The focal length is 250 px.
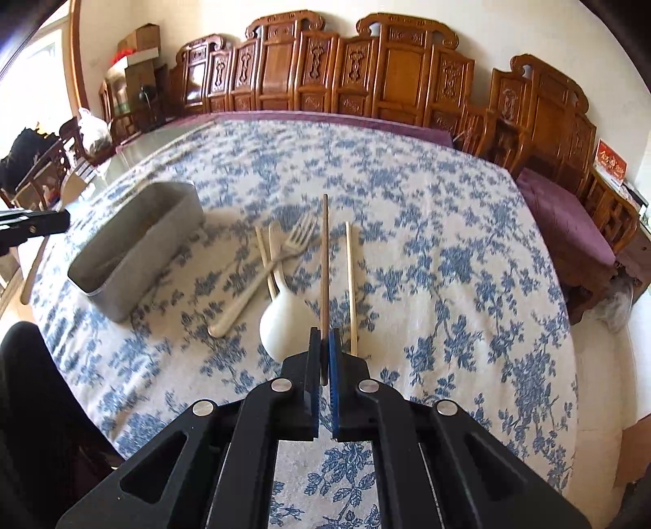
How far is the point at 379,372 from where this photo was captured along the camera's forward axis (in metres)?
0.196

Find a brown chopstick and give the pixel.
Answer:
(325, 260)

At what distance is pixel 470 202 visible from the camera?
0.377m

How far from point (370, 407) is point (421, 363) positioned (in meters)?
0.148

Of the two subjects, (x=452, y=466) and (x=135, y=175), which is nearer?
(x=452, y=466)

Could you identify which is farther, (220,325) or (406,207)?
(406,207)

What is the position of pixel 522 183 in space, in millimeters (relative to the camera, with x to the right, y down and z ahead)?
(709, -327, 643)

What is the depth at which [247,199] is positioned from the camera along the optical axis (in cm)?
36.1

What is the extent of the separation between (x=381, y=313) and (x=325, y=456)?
5.47 inches

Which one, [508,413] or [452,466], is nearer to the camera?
[452,466]

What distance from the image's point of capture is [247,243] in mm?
295

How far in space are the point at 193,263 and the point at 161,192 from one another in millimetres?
167

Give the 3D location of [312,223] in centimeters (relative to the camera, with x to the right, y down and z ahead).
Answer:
(-1.5, -6.6, 32.0)

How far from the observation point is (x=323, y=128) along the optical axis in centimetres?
59.7

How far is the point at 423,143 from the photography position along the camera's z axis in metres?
0.556

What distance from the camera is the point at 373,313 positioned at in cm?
23.4

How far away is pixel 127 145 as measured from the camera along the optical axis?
3.511ft

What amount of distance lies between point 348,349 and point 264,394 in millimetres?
145
